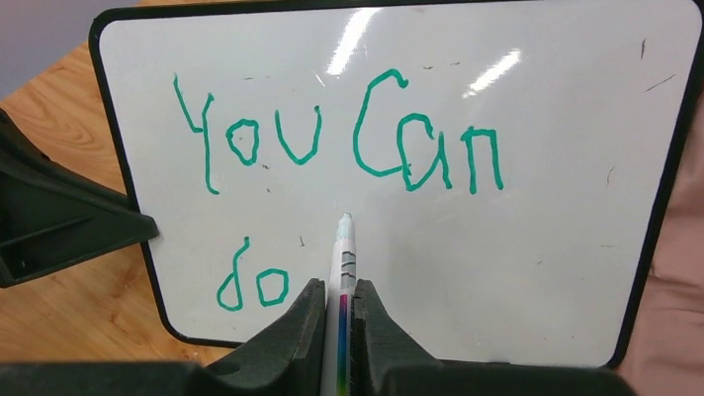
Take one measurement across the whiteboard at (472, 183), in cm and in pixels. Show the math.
Actual size ≈ 29.7 cm
Endpoints: (126, 183), (670, 183)
Apparent size = 670 − 126 = 544 px
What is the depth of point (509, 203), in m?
0.222
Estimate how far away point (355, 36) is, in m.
0.202
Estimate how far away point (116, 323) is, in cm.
33.7
